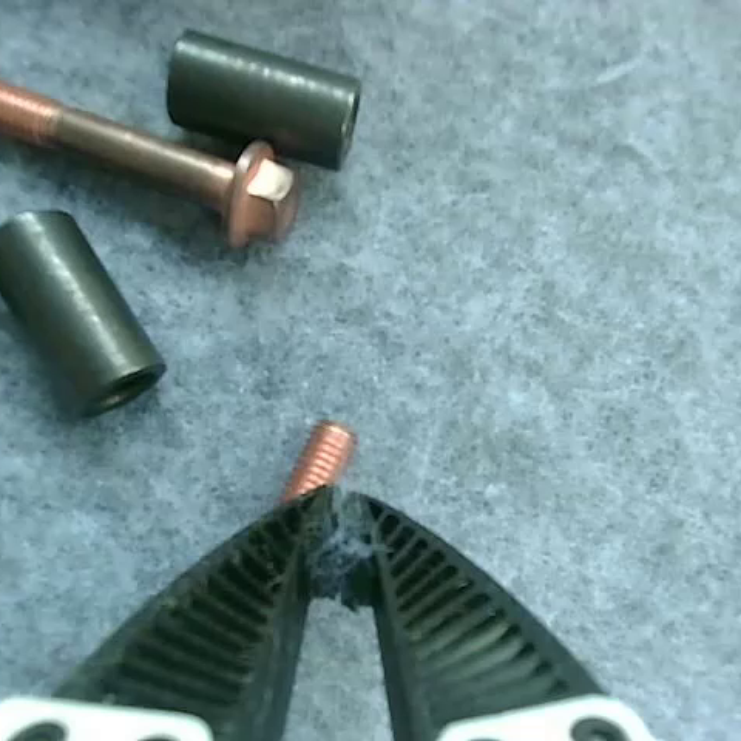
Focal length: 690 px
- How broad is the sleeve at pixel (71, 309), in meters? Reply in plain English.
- The true width of the sleeve at pixel (71, 309) is 0.017 meters.
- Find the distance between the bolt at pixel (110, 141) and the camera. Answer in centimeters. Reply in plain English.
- The range from the camera to the bolt at pixel (110, 141) is 12.9 centimeters.
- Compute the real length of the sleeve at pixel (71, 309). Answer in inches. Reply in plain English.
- Based on the photo, the length of the sleeve at pixel (71, 309) is estimated at 1.4 inches.
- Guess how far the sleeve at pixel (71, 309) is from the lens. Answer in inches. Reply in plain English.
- The distance from the camera to the sleeve at pixel (71, 309) is 4.7 inches.
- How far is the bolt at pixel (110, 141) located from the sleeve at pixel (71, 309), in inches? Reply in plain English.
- The segment joining the bolt at pixel (110, 141) and the sleeve at pixel (71, 309) has a length of 1.3 inches.
